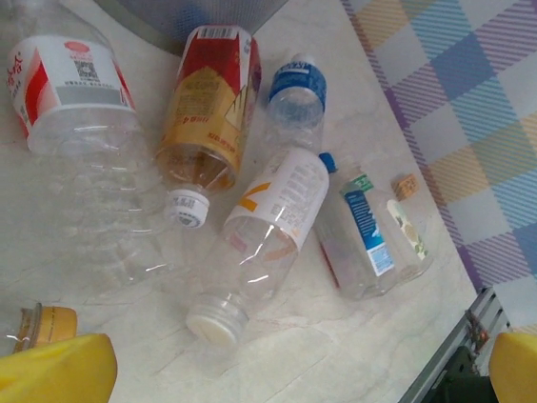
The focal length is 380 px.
Input: Sweeping the yellow cap seen at (58, 320) closer to the white cap seen at (188, 206): fingers go on which side of the yellow cap seen at (58, 320), right or left, in the camera view?
A. left
B. right
Output: A
Input: Suppose someone pokes the yellow cap seen at (58, 320) so it slides left in the picture; does it go toward the centre or away from the centre of the frame?
A. toward the centre
B. away from the centre
Output: B
Input: If a gradient fades the image to black at its top edge, which of the yellow cap seen at (58, 320) or the white cap seen at (188, 206) would be dimmed more?
A. the white cap
B. the yellow cap
Output: A
